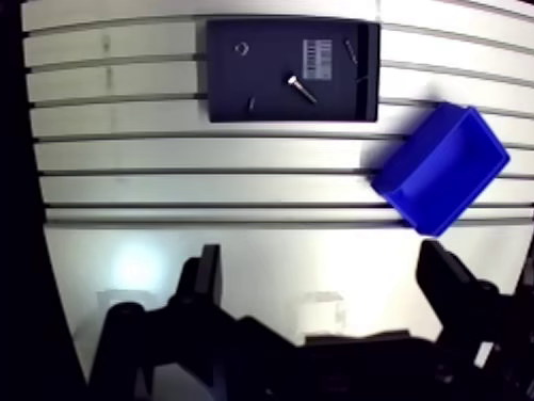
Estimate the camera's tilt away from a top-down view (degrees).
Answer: 21
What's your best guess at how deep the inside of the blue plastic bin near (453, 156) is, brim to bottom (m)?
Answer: 0.070
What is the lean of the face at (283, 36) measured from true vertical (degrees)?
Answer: 88
